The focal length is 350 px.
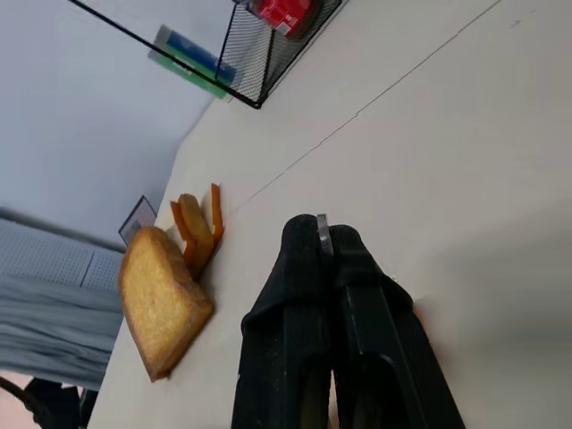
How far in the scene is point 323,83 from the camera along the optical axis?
1.019 ft

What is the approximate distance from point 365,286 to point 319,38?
1.154 ft

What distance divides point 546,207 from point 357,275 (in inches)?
3.84

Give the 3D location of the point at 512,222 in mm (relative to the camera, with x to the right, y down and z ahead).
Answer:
(86, 3, 131)

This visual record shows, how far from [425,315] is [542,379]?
0.042 meters

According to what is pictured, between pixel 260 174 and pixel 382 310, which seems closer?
pixel 382 310

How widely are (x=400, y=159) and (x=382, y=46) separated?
4.33 inches

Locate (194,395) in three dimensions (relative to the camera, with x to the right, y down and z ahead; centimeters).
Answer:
(-7.2, 14.9, 29.1)

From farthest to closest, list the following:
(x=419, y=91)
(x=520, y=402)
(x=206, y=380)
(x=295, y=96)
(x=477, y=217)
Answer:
(x=295, y=96)
(x=206, y=380)
(x=419, y=91)
(x=477, y=217)
(x=520, y=402)

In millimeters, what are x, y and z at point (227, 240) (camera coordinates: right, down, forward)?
(-55, 26, 358)

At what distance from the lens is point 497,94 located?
6.20 inches

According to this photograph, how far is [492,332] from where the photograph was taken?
0.123 metres

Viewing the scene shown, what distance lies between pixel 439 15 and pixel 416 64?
34 millimetres

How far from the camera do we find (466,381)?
123 mm

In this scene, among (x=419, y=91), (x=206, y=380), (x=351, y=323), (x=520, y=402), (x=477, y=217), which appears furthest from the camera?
(x=206, y=380)

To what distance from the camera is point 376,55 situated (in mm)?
252

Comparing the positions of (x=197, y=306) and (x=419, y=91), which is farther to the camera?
(x=197, y=306)

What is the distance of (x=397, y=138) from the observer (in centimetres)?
20.0

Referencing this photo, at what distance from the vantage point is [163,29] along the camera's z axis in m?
0.523

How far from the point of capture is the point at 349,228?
0.299ft

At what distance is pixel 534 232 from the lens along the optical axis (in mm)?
124

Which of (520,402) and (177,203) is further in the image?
(177,203)
